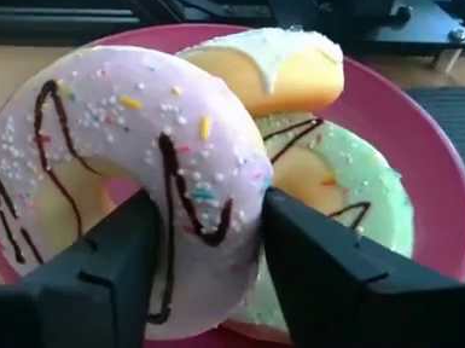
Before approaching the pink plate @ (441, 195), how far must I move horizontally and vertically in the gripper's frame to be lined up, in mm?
96 to the right and 21 down

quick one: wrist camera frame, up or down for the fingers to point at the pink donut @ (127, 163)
up

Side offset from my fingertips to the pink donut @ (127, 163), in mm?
22 to the left

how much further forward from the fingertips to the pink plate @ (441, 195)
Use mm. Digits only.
42

